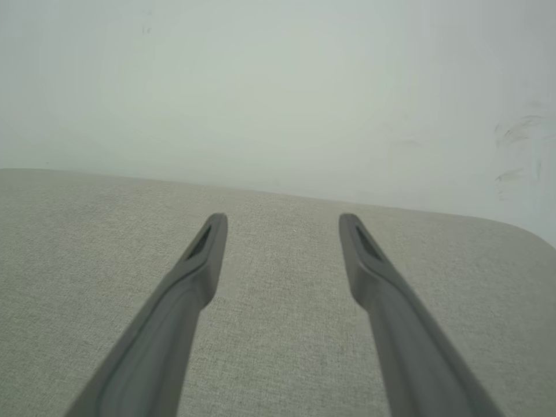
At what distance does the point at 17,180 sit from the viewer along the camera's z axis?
513 millimetres

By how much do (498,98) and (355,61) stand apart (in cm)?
26.8

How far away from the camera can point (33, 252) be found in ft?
1.076

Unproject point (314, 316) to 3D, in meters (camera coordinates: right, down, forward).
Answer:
(0.034, 0.102, 0.268)

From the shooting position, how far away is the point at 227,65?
547mm

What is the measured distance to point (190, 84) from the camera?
1.897 feet

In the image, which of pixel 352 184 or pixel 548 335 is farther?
pixel 352 184

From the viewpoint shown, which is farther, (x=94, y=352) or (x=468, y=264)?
(x=468, y=264)

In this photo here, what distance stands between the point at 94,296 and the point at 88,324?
32 mm

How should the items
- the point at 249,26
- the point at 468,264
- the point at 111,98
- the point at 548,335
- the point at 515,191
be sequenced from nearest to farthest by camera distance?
the point at 548,335 → the point at 468,264 → the point at 249,26 → the point at 515,191 → the point at 111,98

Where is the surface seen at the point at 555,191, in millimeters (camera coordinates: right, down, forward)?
(564, -33, 549)

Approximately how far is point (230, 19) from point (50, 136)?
1.822 ft

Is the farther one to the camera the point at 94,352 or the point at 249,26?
the point at 249,26

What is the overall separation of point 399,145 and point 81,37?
691mm

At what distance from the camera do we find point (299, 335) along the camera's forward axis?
25.2cm

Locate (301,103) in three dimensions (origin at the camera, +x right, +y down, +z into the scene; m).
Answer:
(0.047, -0.210, 0.560)

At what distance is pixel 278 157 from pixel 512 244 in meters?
0.439

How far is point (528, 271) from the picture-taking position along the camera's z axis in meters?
0.339

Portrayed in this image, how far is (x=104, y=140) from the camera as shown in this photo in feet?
2.237

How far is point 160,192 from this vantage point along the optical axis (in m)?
0.472

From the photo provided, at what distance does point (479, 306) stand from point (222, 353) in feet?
0.865

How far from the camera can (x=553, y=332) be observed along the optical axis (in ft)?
0.875

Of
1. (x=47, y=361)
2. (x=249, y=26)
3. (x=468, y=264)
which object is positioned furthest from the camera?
(x=249, y=26)
